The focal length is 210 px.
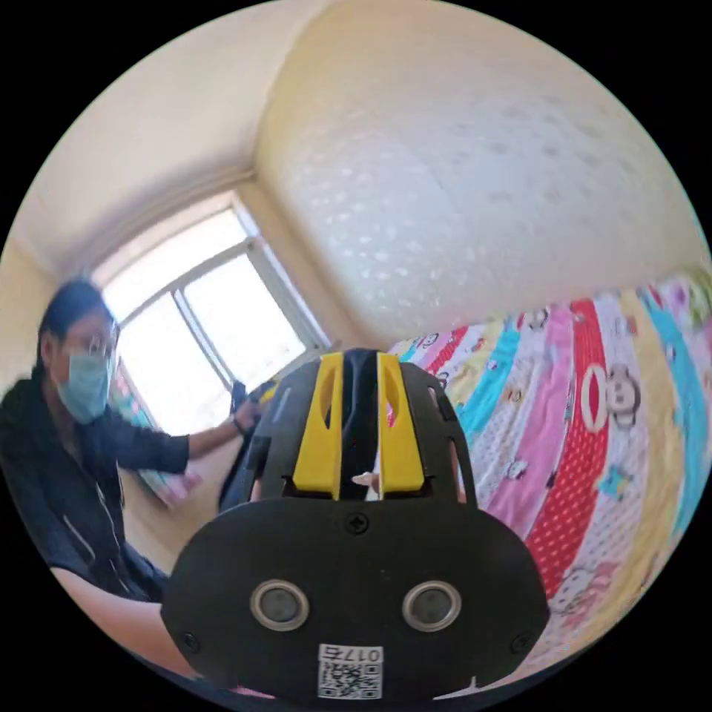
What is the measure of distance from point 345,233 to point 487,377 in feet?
4.20

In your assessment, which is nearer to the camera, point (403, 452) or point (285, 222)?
point (403, 452)

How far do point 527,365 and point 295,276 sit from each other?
1.77 meters

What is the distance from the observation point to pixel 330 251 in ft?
4.96

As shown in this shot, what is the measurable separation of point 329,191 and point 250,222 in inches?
38.82

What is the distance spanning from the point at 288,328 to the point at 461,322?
144.7 cm

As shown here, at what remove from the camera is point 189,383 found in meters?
1.37

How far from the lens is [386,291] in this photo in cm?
134.7

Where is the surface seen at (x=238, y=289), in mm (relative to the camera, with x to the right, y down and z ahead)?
(-1087, -672, 1681)

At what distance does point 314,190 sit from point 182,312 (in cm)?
148.3

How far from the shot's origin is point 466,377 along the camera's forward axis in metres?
0.68

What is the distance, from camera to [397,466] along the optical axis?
0.06 meters

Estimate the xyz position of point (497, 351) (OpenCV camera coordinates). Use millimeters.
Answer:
(533, -39, 665)

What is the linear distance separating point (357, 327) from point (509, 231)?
4.650 feet

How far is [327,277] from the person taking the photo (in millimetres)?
1740

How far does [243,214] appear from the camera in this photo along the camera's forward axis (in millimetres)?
1585

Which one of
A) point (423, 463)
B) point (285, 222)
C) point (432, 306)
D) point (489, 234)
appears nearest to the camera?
point (423, 463)

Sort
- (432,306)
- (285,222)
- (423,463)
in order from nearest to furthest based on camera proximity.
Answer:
(423,463)
(432,306)
(285,222)

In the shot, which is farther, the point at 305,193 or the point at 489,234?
the point at 305,193

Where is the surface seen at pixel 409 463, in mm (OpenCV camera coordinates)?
(18, 35, 64)

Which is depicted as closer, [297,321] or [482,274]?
[482,274]

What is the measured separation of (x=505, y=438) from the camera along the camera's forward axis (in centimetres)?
38.3

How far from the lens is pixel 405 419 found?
78mm
